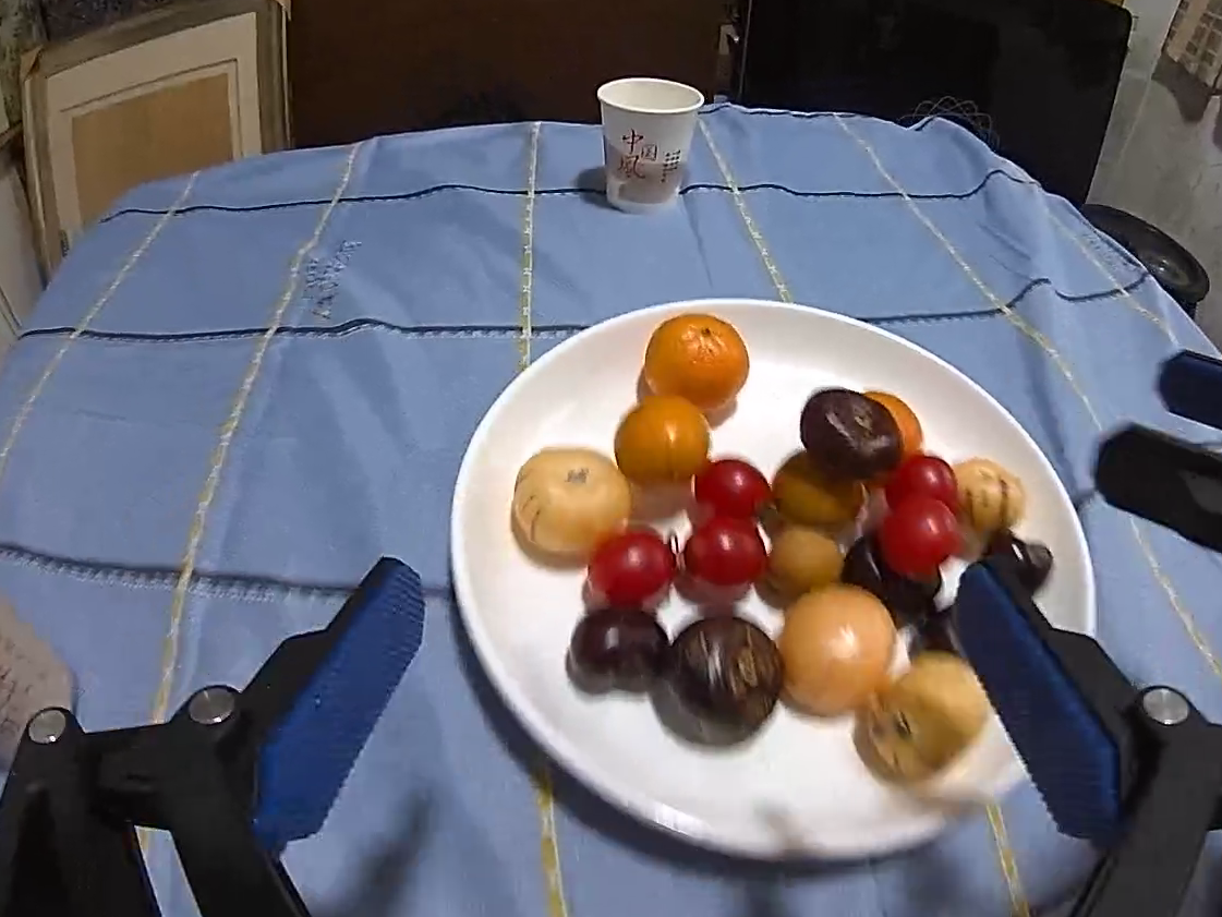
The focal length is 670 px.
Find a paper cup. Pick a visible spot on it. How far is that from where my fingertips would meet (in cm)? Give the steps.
Where the fingertips would meet: pixel (686, 557), depth ≈ 13.1 cm
Paper cup: pixel (650, 144), depth ≈ 42.9 cm
Ahead = object depth - fingertip depth = 42.9 - 13.1 = 29.8 cm
Right of the fingertips ≈ -2.5 cm
Down from the fingertips ≈ -19.4 cm
Total distance = √(ahead² + right² + down²) = √(29.8² + (-2.5)² + (-19.4)²) = 35.6 cm
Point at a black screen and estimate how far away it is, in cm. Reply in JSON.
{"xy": [928, 35], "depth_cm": 117.8}
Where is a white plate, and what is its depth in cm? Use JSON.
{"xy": [503, 449], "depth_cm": 25.7}
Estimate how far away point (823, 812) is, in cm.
17.8
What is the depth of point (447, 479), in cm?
28.0
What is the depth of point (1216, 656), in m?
0.23
